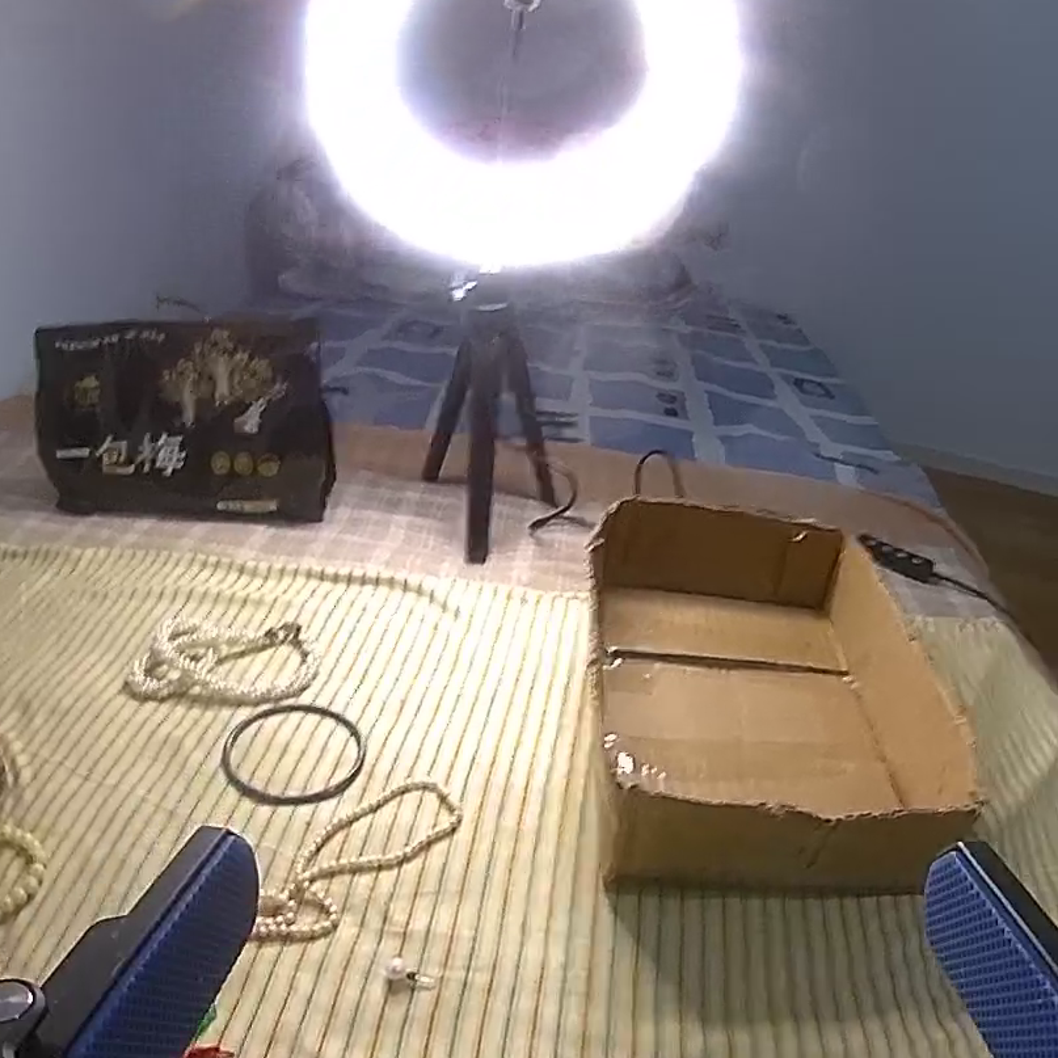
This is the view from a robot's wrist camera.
Quick one: is the cardboard box near (778, 732) under 4 in wide?
a) Yes
b) No
b) No
What's the camera depth reading for the cardboard box near (778, 732)?
a) 17.0 in
b) 36.7 in
a) 17.0 in
What's the depth to the black bag near (167, 418)?
a) 9.7 in
b) 20.8 in
c) 44.8 in
b) 20.8 in
